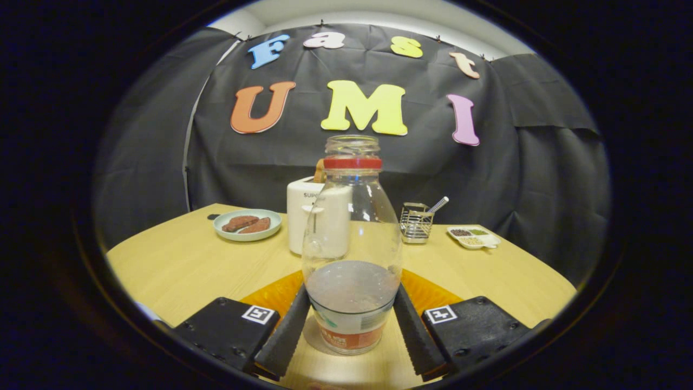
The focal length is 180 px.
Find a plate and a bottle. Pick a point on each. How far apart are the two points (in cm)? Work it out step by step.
Plate: at (258, 213), depth ≈ 50.5 cm
Bottle: at (352, 242), depth ≈ 8.8 cm
Gap across the image ≈ 29.6 cm
Depth gap = 50.5 - 8.8 = 41.7 cm
Total distance = √(gap across the image² + depth gap²) = √(29.6² + 41.7²) = 51.1 cm
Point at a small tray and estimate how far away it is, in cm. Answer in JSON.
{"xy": [477, 239], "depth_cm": 42.6}
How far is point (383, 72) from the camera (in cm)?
58.9
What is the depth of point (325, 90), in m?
0.605
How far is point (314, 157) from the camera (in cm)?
64.2
